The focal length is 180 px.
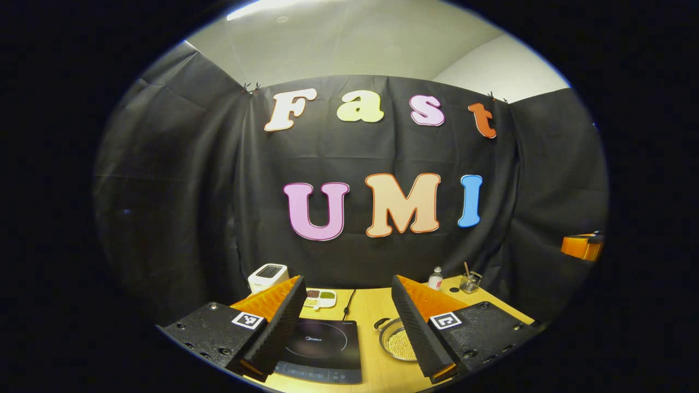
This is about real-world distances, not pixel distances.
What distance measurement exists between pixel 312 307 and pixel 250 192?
0.648 meters

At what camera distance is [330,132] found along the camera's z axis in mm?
731

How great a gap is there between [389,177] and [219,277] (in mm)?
944

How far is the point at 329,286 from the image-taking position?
0.735 meters

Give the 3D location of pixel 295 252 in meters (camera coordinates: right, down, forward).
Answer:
(-0.248, 0.268, 0.738)

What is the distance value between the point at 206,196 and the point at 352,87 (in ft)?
3.055

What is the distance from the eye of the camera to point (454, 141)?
73.3 centimetres

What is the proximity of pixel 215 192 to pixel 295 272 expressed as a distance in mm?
575

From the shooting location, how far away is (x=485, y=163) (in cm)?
73.3

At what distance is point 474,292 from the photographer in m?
0.572

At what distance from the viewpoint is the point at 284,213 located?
0.739 meters

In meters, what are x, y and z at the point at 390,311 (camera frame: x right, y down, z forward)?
(0.162, 0.509, 0.559)

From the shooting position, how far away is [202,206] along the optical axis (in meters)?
0.549

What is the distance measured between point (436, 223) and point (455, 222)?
12.4 centimetres

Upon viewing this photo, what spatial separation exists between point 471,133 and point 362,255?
938mm

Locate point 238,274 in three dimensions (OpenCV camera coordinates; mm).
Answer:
(-589, 446, 708)

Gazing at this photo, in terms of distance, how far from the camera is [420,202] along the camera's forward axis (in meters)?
0.723

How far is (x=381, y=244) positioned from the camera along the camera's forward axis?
737mm
